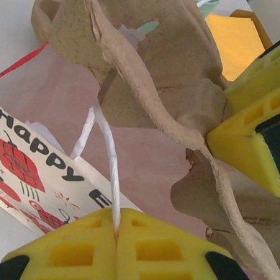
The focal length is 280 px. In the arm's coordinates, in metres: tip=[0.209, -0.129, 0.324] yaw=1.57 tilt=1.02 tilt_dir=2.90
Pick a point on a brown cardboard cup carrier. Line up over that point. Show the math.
Brown cardboard cup carrier: at (148, 54)
Going straight down, the gripper lands at: (25, 267)
Error right in the picture ~ 0.032 m
Error up in the picture ~ 0.107 m
Picture right, in the arm's axes = (cos(yaw), sin(yaw)) = (cos(1.57), sin(1.57)) = (0.001, 1.000)
Picture up, in the arm's axes = (-sin(yaw), cos(yaw)) = (-1.000, 0.001)
Move = error right * picture right + error up * picture up = 0.032 * (0.001, 1.000) + 0.107 * (-1.000, 0.001) = (-0.107, 0.032) m
Target = tip + move = (0.209, -0.129) + (-0.107, 0.032) = (0.102, -0.097) m
Distance to move = sqrt((-0.107)**2 + 0.032**2) = 0.112 m
Lined up before the move (within 0.02 m)? 0.112 >= 0.02, so no
